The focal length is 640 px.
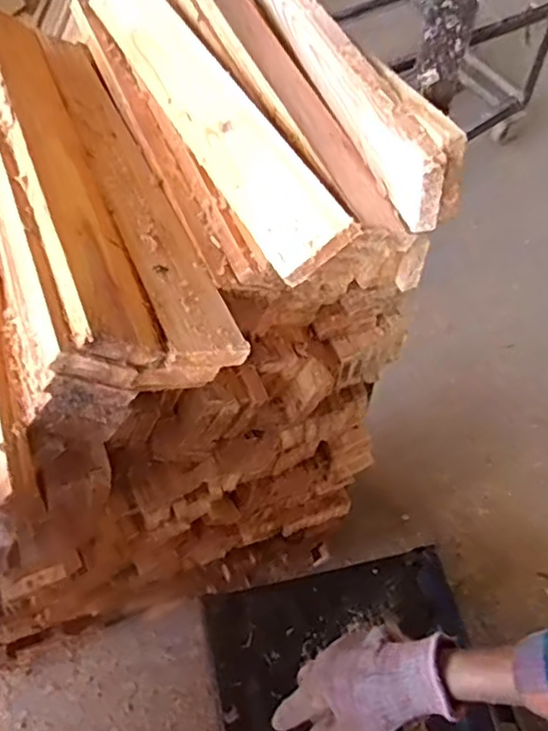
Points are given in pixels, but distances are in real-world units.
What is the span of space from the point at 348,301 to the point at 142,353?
1.013 feet

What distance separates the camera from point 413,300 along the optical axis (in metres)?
2.370

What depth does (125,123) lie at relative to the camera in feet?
2.358

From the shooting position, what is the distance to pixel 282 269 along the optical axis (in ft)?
1.758

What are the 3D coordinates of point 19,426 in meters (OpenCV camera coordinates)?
(-0.182, 0.044, 0.460)

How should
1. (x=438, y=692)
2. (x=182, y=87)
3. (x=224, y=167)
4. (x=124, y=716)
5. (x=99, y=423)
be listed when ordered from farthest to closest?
1. (x=124, y=716)
2. (x=182, y=87)
3. (x=224, y=167)
4. (x=99, y=423)
5. (x=438, y=692)

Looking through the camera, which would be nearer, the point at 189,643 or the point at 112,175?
the point at 112,175

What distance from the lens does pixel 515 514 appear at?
204.8 centimetres

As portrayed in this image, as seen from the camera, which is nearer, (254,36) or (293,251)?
(293,251)

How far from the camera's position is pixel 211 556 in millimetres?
1284

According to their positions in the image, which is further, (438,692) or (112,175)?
(112,175)

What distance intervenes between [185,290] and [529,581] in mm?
1860

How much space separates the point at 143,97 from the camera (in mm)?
740

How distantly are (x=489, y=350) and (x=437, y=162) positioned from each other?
1.863m

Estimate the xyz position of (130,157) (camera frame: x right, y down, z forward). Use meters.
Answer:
(-0.146, -0.212, 0.674)

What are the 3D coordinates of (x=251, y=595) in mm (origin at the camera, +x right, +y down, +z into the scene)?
(-44, 455, 1250)

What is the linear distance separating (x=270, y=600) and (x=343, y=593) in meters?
0.147

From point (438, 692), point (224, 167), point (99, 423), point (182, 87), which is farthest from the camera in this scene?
point (182, 87)

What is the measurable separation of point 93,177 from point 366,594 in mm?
966

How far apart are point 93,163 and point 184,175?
91 mm

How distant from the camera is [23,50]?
2.245 ft

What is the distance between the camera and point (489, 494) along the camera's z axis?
6.835ft

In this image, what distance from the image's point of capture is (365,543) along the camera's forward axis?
203.6cm
